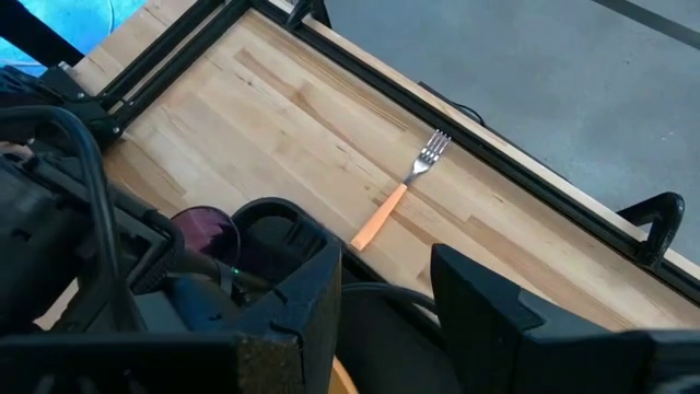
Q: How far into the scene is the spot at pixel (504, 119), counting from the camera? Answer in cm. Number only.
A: 142.2
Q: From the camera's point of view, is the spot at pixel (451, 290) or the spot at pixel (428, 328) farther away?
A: spot at pixel (428, 328)
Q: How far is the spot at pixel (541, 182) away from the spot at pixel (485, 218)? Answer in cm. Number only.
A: 8.8
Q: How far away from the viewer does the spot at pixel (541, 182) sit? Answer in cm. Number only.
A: 46.6
